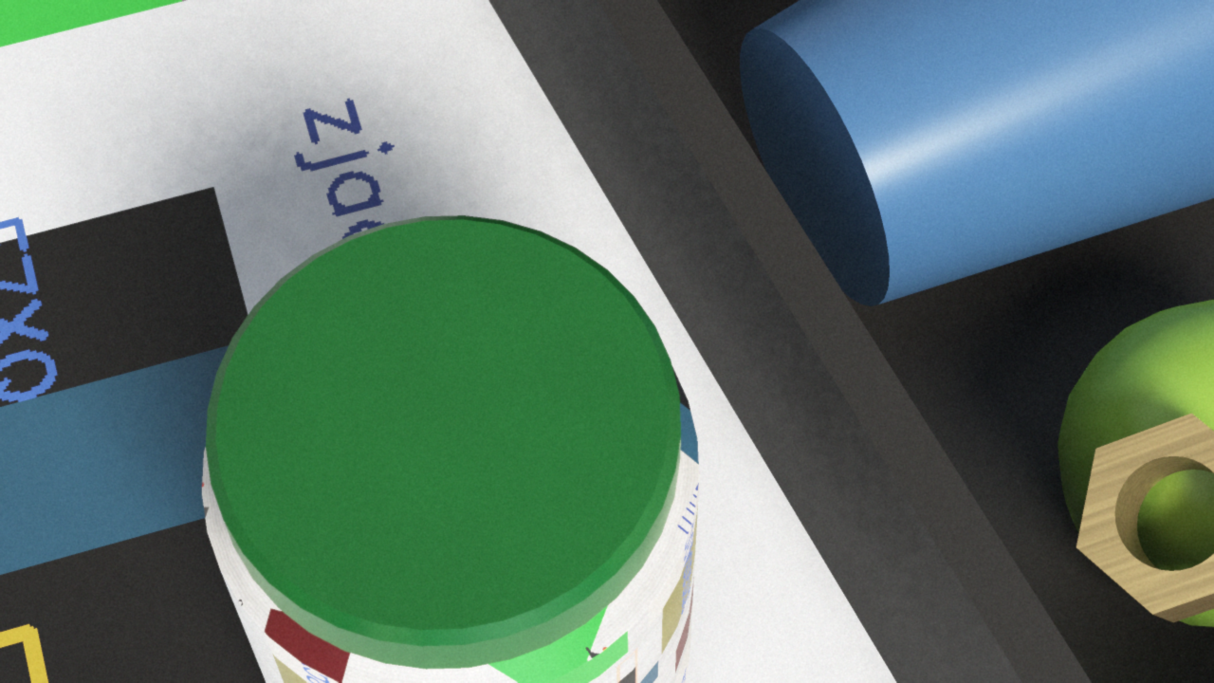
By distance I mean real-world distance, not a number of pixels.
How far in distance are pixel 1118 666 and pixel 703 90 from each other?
0.479 feet

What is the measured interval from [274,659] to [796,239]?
0.128 m

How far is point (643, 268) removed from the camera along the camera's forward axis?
1.811 ft

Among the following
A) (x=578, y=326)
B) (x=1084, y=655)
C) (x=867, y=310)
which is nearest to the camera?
(x=578, y=326)

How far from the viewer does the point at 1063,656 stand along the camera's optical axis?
43.0 centimetres

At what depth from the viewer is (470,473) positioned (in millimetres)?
403

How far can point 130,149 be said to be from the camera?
0.568m

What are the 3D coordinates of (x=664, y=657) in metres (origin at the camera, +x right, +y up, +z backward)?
(0.010, -0.058, -0.449)

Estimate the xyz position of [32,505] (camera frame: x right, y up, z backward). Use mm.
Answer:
(-123, -35, -527)

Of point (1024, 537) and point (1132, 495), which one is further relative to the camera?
point (1024, 537)

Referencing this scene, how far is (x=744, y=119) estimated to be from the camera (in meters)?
0.566

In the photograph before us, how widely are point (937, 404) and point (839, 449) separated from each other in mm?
67

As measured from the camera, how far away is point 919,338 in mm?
540

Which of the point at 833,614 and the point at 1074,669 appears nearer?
the point at 1074,669

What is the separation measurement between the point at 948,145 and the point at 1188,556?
9.1 centimetres

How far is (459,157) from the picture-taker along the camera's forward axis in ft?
1.856

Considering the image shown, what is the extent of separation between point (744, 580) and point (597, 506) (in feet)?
0.405

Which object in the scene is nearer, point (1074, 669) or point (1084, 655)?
point (1074, 669)

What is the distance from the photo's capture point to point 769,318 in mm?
478

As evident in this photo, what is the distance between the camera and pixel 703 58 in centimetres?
57.4

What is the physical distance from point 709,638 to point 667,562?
10.0 cm

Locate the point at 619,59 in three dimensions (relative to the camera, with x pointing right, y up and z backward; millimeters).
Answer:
(3, 57, -498)

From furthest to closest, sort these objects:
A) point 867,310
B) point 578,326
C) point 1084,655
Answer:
point 867,310
point 1084,655
point 578,326
